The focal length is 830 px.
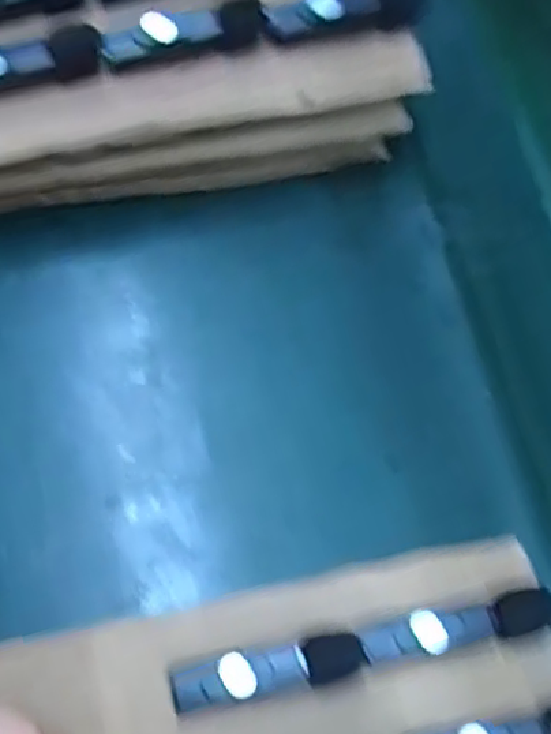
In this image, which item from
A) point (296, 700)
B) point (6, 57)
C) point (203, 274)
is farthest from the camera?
point (203, 274)

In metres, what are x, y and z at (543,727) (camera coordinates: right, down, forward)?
(0.087, 0.118, 0.274)

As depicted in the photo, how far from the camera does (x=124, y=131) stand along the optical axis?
32.6 centimetres

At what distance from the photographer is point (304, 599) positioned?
0.969 ft

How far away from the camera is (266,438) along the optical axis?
0.328m

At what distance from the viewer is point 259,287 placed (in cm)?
34.8

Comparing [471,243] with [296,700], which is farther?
[471,243]

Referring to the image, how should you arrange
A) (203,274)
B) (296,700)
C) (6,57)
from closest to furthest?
(296,700)
(6,57)
(203,274)

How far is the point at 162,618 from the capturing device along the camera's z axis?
290 millimetres

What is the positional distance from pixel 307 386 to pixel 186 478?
0.203ft

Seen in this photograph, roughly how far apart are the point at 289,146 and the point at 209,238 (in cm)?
5.0

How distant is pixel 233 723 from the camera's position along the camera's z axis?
278 millimetres

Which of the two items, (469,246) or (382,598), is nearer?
(382,598)

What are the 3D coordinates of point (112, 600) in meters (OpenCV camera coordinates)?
(-0.059, 0.084, 0.293)

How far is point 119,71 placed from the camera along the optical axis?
32.7cm

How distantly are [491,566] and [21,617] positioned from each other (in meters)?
0.167

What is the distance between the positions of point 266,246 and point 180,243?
37mm

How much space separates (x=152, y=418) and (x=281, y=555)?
0.239 feet

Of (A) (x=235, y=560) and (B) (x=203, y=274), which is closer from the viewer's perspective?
(A) (x=235, y=560)

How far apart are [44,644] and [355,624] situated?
0.108 meters

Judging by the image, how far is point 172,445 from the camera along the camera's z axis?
0.320 metres

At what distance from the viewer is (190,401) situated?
12.94 inches

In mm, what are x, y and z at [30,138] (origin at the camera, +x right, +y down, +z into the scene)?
(-96, -89, 322)
